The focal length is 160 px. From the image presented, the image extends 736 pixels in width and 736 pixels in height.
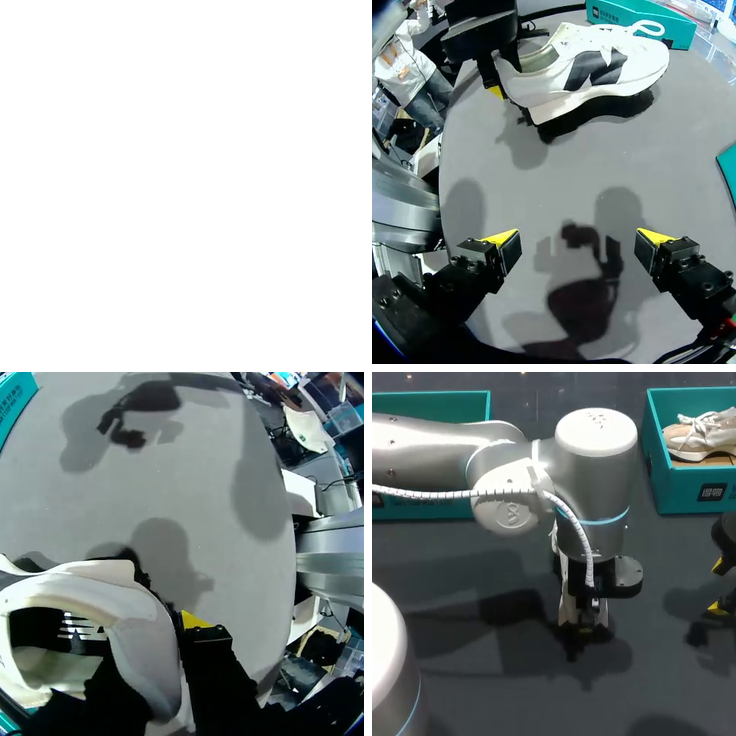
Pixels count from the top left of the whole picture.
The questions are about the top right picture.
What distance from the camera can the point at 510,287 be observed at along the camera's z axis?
23.5 centimetres

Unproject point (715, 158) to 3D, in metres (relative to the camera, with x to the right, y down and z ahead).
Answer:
(0.325, -0.044, 0.198)

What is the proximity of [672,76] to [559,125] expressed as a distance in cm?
34.1

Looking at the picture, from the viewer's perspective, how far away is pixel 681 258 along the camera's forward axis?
2.16 inches

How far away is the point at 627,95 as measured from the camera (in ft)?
0.663

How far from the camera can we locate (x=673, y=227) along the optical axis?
0.654 ft

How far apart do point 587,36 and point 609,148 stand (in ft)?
0.613

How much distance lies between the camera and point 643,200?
0.736 feet

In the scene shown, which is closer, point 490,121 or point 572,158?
point 572,158

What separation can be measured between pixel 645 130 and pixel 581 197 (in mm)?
174

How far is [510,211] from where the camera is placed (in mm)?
271

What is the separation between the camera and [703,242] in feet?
0.566

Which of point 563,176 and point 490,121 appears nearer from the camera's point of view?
point 563,176

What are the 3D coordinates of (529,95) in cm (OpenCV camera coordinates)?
(-3.6, -11.7, 19.6)

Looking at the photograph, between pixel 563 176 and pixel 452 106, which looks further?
pixel 452 106

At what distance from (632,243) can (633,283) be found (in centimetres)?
6.9

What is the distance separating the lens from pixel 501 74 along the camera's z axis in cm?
18.0

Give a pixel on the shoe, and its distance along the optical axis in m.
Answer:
[585,63], 0.165 m
